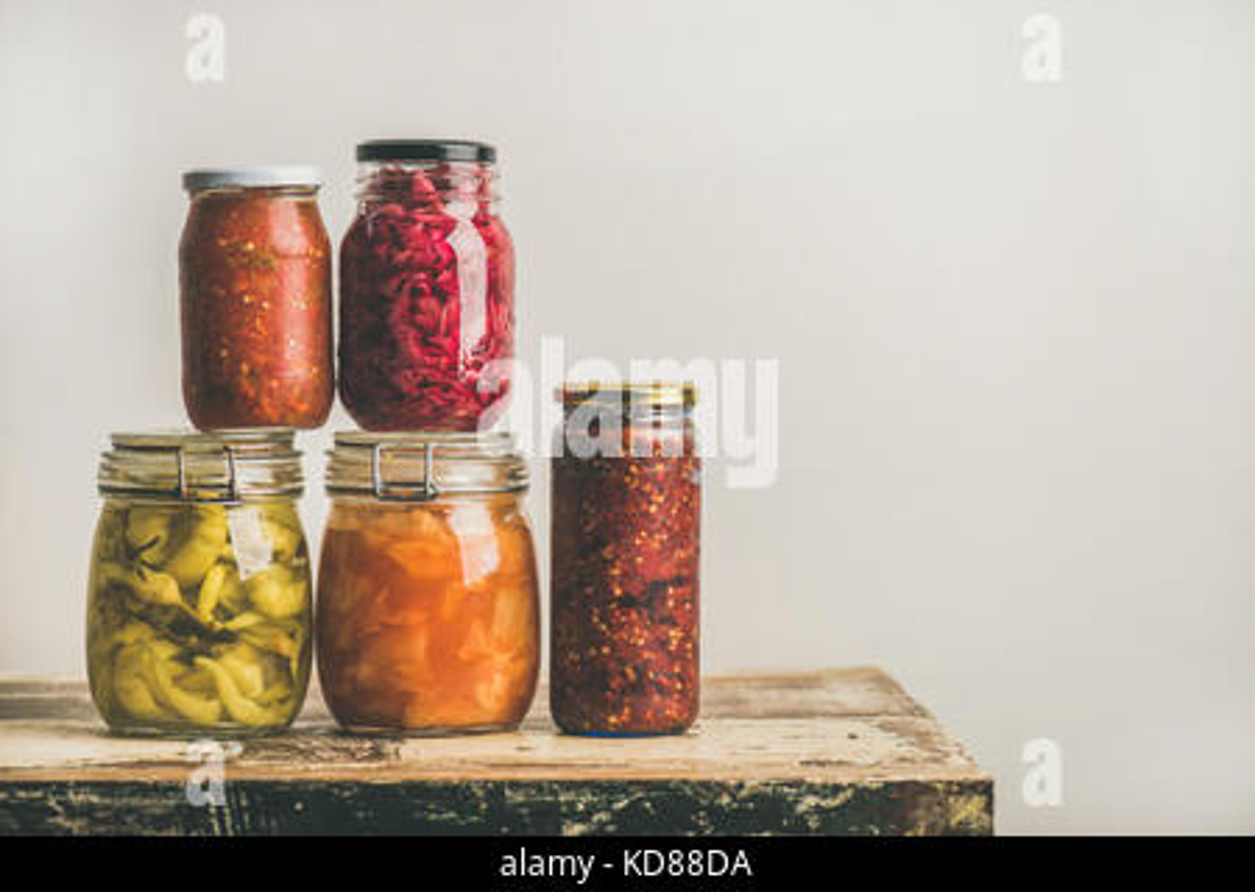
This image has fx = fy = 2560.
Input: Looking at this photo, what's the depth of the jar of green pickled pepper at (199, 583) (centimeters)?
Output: Approx. 123.1 cm
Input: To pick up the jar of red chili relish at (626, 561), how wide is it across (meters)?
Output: Approx. 0.070 m
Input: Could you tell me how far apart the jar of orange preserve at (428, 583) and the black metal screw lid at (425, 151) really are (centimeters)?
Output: Approx. 21.3 cm
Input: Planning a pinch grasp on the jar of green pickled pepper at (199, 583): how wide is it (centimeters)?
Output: Approx. 10.6 cm
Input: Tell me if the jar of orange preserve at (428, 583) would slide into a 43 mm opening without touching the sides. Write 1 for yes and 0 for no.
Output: 0
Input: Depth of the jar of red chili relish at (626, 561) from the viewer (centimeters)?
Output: Approx. 124.9 cm
